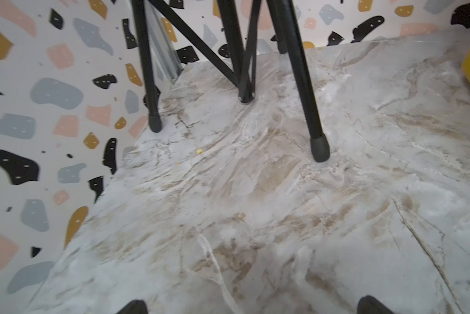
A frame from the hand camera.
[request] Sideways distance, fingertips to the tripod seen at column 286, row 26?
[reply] 0.028 metres right
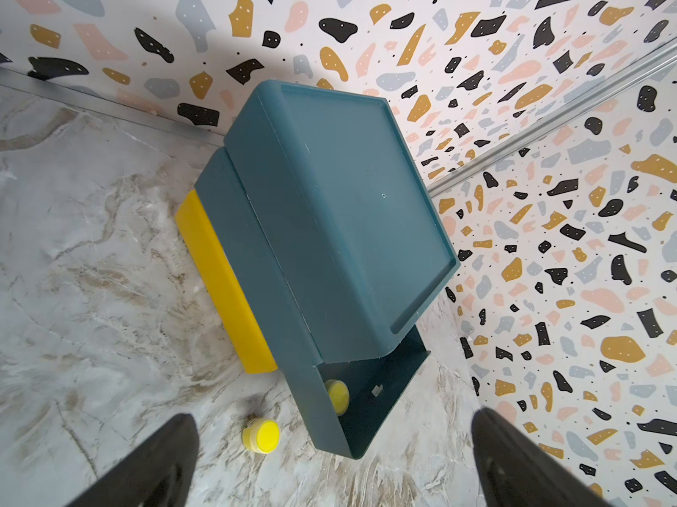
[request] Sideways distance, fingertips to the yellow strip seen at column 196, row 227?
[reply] 0.150 metres left
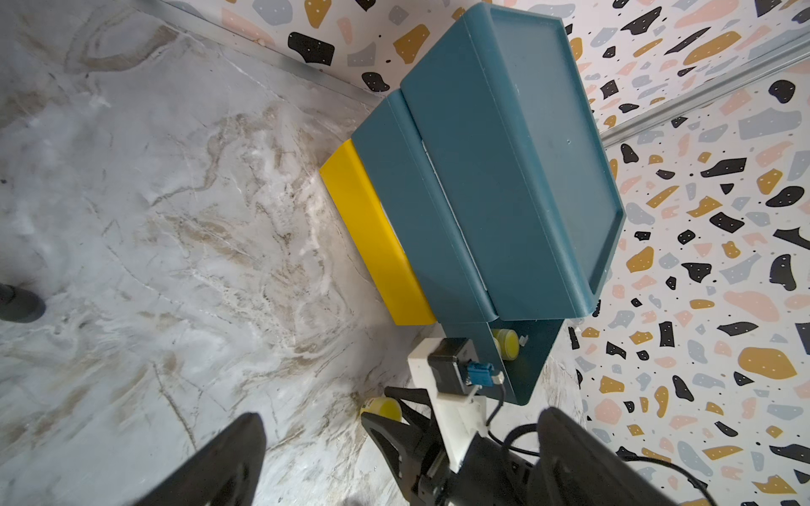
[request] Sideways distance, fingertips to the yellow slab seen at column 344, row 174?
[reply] 0.058 metres left
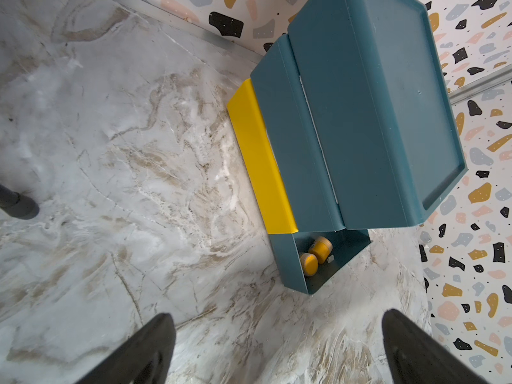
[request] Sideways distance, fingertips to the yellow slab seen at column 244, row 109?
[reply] 0.047 metres left
